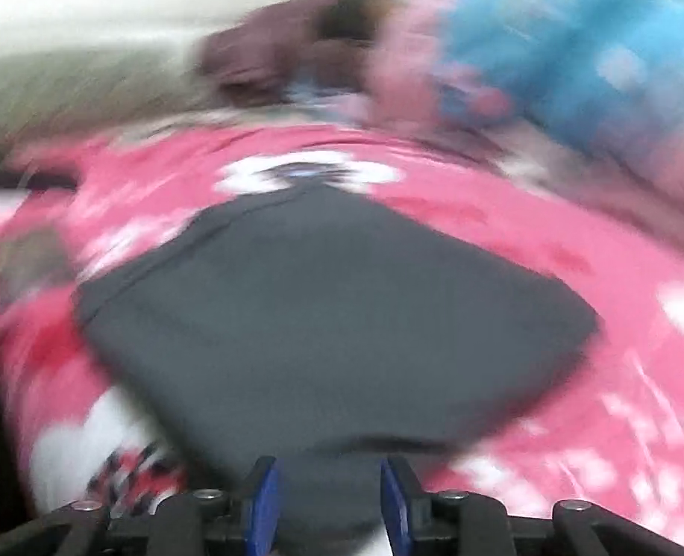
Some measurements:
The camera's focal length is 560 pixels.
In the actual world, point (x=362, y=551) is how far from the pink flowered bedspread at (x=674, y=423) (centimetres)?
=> approx. 19.8cm
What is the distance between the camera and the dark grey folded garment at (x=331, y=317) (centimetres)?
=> approx. 29.0cm
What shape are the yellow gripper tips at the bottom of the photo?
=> The gripper tips are blue and black, not yellow; they look like narrow upright prongs.
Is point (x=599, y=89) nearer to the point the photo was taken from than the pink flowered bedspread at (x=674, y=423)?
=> no
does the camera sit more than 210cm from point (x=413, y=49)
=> no
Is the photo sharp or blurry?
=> Blurry, as if from motion.
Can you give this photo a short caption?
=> Gripper facing a dark grey cloth on a pink floral cover.
